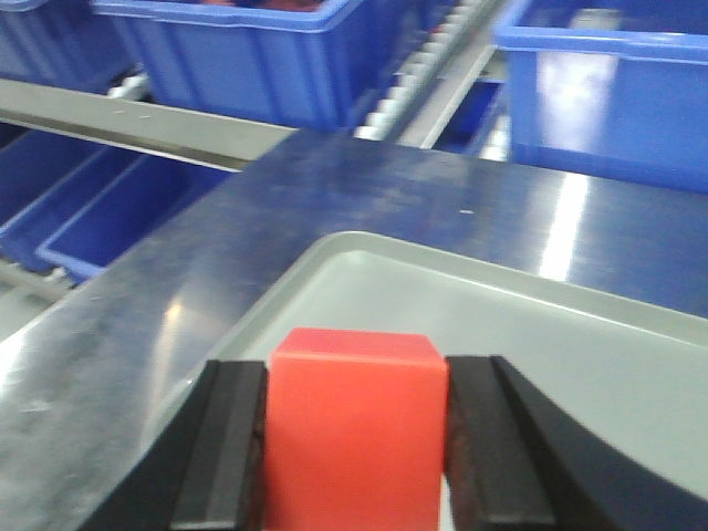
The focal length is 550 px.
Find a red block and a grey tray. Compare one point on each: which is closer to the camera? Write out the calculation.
Red block: pixel (357, 398), depth ≈ 10.0 cm
Grey tray: pixel (621, 362), depth ≈ 35.1 cm
Compare the depths: 10.0 < 35.1
Closer: red block
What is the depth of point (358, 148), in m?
0.617
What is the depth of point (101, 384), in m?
0.384
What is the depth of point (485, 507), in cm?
7.5
